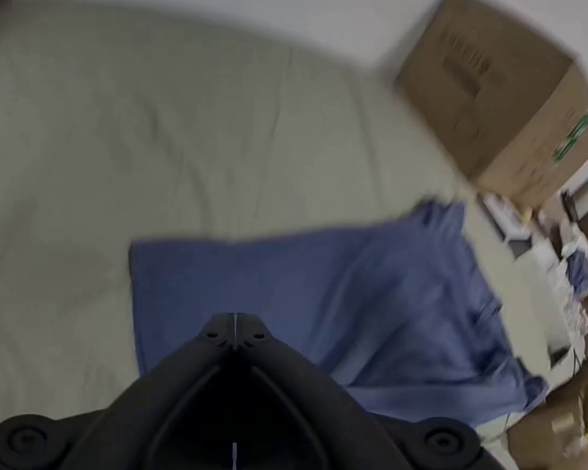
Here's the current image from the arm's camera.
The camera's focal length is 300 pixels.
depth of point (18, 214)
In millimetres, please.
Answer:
Roughly 224 millimetres.
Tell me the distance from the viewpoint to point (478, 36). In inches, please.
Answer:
Looks like 29.4 inches.
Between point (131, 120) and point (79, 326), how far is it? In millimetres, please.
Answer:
Best guess: 277 millimetres.
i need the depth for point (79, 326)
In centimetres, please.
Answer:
Close to 21.7 centimetres.
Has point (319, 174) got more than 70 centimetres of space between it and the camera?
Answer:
No.
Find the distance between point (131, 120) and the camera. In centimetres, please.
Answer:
34.9 centimetres from the camera.
